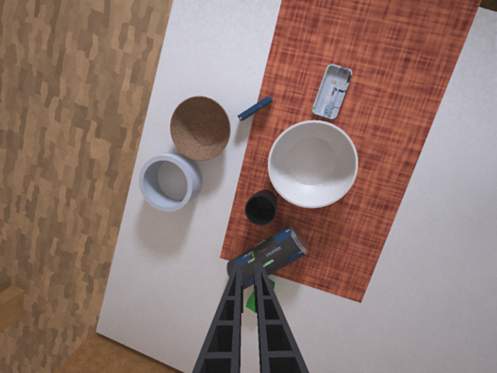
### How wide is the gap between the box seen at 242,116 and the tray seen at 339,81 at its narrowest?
about 6.1 centimeters

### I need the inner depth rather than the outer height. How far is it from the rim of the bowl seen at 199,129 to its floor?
about 3.3 centimeters

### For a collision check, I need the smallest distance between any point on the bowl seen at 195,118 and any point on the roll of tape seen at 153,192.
about 0.8 centimeters

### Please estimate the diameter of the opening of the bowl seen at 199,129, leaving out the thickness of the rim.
about 9.4 centimeters

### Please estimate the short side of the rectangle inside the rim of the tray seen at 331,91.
about 3.4 centimeters

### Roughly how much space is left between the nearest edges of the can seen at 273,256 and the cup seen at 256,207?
about 3.0 centimeters

